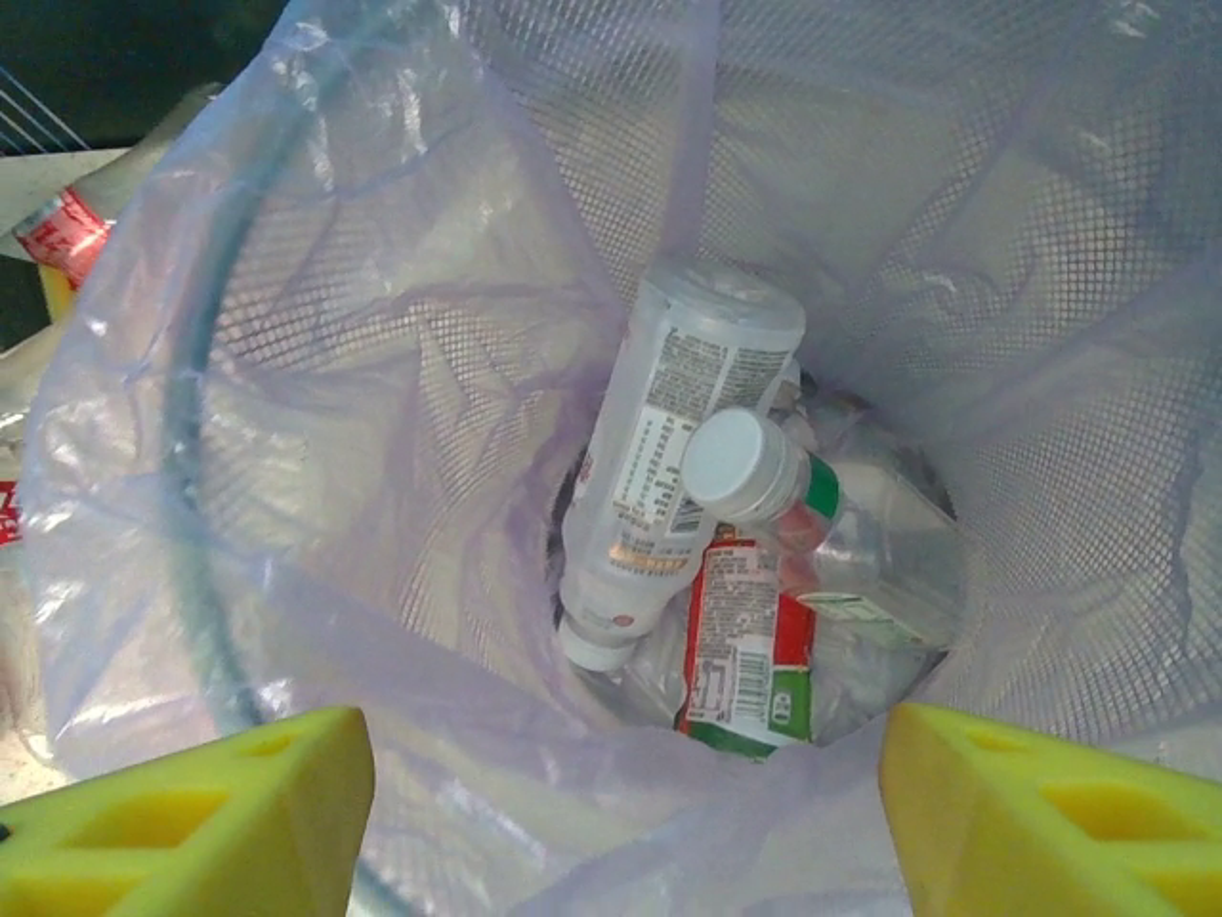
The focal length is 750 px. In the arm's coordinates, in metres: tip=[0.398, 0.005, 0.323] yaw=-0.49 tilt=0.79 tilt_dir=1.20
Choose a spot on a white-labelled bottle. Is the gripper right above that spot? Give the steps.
White-labelled bottle: pixel (669, 459)
Where the gripper would land: (691, 725)
Offset right in the image: about -0.002 m
Offset up in the image: about 0.102 m
Image right, in the arm's axes = (cos(yaw), sin(yaw)) = (cos(-0.49), sin(-0.49)) = (0.882, -0.471)
Image up, in the arm's axes = (-sin(yaw), cos(yaw)) = (0.471, 0.882)
Move = offset right * image right + offset up * image up = -0.002 * (0.882, -0.471) + 0.102 * (0.471, 0.882) = (0.046, 0.091) m
New position = tip + move = (0.398, 0.005) + (0.046, 0.091) = (0.444, 0.096) m
Length of the move = sqrt(0.046^2 + 0.091^2) = 0.102 m
Lined up (within 0.02 m)? 0.102 >= 0.02, so no
